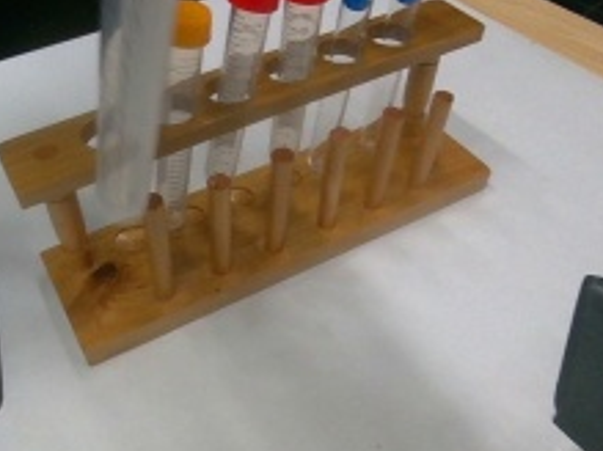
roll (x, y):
Not in the image.
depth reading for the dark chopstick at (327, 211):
Not found.
camera-nearest of the wooden rack at (282, 213) and the surface at (538, 45):
The wooden rack at (282, 213).
